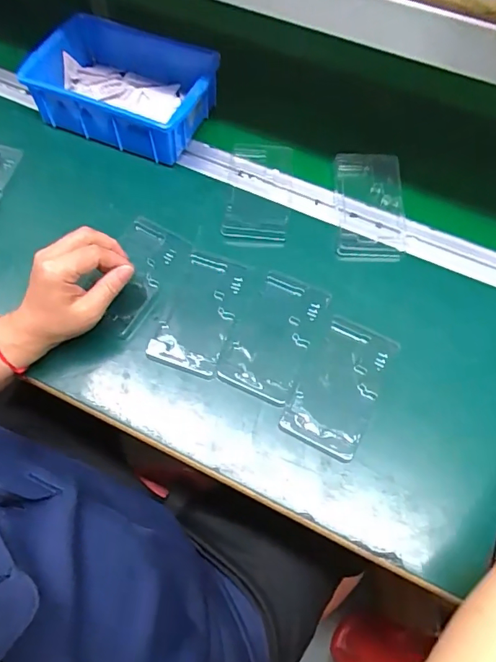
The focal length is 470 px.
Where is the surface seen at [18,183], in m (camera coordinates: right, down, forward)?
(-0.274, -0.175, 0.560)

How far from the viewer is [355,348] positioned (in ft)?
1.528

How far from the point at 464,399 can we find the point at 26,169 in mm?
545

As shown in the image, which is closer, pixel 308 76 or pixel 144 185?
pixel 144 185

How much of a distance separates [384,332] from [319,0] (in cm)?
28.9

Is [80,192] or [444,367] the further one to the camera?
[80,192]

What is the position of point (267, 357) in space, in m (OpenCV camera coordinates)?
(0.019, 0.026, 0.468)

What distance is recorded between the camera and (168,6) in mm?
659

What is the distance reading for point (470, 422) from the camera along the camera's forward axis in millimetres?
444

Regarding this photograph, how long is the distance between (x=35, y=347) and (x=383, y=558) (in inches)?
14.16

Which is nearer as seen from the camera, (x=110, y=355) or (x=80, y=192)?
(x=110, y=355)

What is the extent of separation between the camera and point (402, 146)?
728mm

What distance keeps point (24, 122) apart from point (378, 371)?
21.02 inches

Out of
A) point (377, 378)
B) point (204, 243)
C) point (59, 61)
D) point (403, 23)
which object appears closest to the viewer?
point (403, 23)

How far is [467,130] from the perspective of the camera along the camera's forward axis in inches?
26.03

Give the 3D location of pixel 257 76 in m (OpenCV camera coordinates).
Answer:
(0.013, -0.358, 0.675)

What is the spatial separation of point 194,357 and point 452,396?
0.250 metres

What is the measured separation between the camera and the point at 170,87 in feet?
1.942

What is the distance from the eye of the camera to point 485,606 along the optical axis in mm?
317

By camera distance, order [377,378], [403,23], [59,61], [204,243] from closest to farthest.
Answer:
[403,23] < [377,378] < [204,243] < [59,61]

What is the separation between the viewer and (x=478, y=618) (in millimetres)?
314

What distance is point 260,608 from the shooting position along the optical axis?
50.6 cm

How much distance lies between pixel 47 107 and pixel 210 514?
0.527 m
